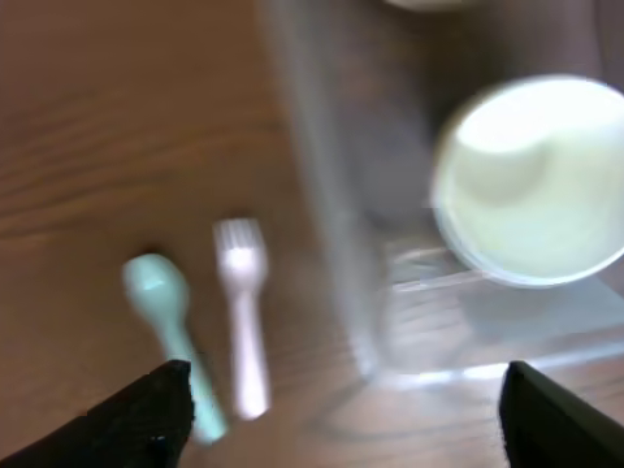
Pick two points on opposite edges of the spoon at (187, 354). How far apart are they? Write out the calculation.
Actual span ~ 15.6 cm
Opposite edges: (141, 256), (224, 433)
Span in pixels = sqrt((224 - 141)**2 + (433 - 256)**2) = 195 px
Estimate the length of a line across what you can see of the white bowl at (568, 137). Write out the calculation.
Actual span ~ 7.6 cm
Opposite edges: (547, 76), (547, 285)
Span in pixels = 285 - 76 = 209 px
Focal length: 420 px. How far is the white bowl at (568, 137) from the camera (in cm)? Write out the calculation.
Depth = focal length * actual span / span in pixels = 420 * 7.6 / 209 = 15.3 cm
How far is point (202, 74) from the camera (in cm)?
27.7
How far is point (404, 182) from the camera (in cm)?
28.2
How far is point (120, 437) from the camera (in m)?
0.071
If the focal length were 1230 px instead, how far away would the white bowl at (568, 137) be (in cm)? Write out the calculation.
Depth = focal length * actual span / span in pixels = 1230 * 7.6 / 209 = 44.7 cm
